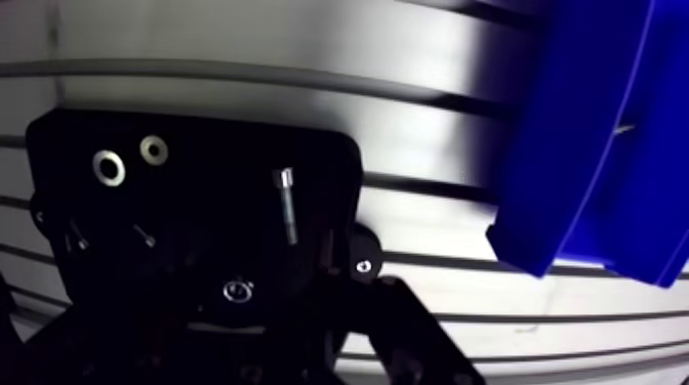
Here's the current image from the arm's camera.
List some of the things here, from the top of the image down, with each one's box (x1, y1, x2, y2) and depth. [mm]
1. blue plastic bin: [488, 0, 689, 287], 123 mm
2. metal washer: [139, 135, 169, 166], 198 mm
3. metal washer: [92, 149, 126, 187], 194 mm
4. metal bolt: [274, 168, 297, 245], 192 mm

